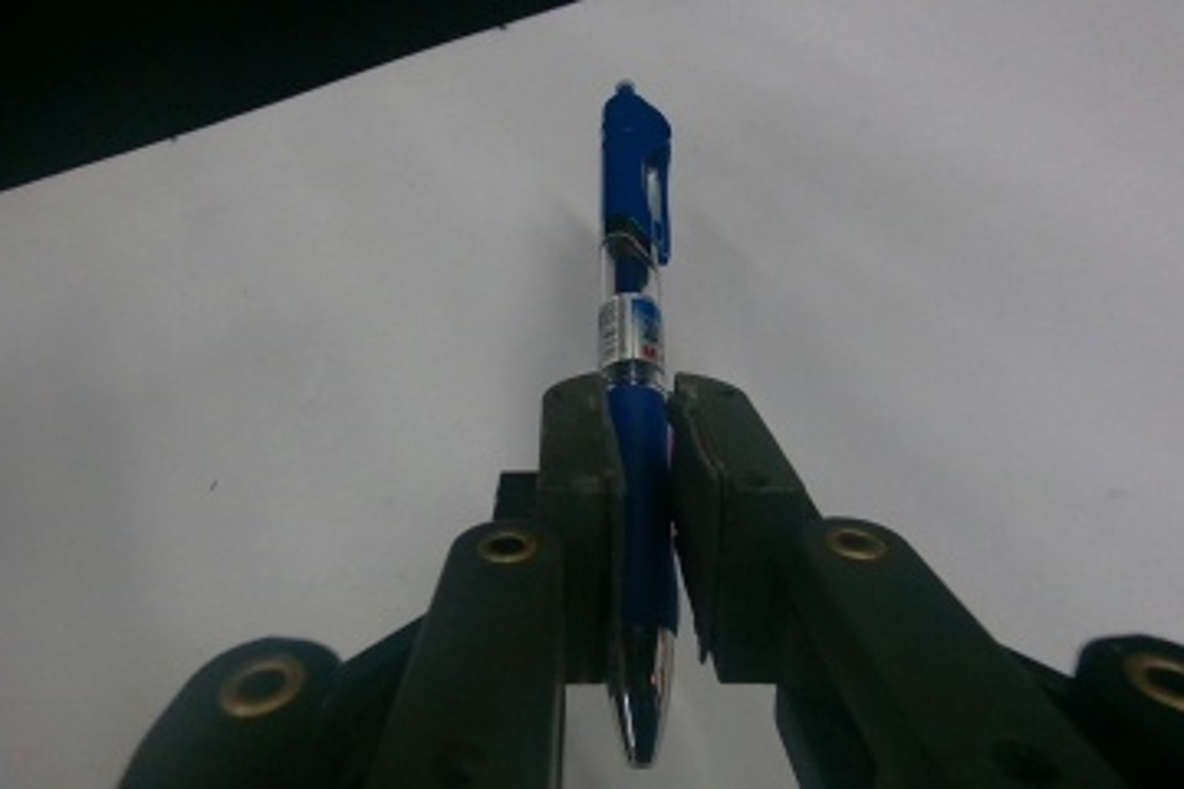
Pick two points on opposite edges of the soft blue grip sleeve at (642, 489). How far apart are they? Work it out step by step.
Actual size ≈ 3.3 cm
Edge pixels: (636, 385), (650, 624)
Size in pixels = sqrt((650 - 636)^2 + (624 - 385)^2) = 239 px
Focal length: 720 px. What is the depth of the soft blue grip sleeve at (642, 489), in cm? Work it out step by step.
Depth = focal length * actual size / size in pixels = 720 * 3.3 / 239 = 9.9 cm
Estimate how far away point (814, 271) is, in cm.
18.1
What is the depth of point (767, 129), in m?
0.22
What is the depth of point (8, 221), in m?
0.22
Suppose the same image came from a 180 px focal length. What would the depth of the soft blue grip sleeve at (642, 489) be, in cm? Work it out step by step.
Depth = focal length * actual size / size in pixels = 180 * 3.3 / 239 = 2.5 cm
